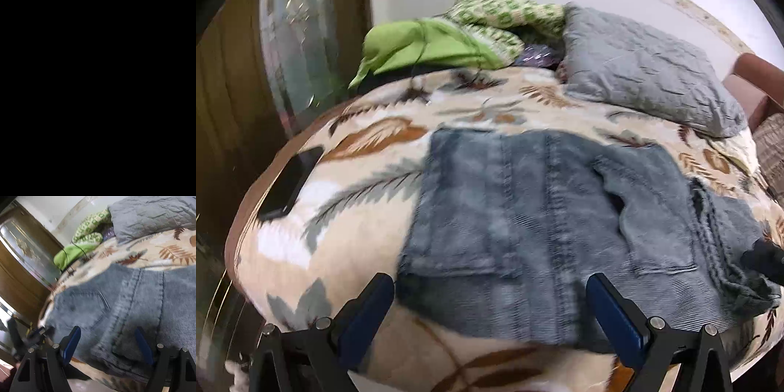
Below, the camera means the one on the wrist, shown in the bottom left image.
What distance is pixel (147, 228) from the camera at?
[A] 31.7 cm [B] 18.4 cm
[A] 31.7 cm
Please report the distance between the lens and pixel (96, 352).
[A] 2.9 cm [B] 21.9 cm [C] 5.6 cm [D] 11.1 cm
[D] 11.1 cm
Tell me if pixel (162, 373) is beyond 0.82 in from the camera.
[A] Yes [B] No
[A] Yes
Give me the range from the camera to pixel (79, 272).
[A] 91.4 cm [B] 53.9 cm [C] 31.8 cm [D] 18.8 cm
[B] 53.9 cm
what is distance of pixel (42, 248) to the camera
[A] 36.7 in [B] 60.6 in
[A] 36.7 in
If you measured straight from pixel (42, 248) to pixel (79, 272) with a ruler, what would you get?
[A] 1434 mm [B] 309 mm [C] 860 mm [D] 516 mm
[C] 860 mm
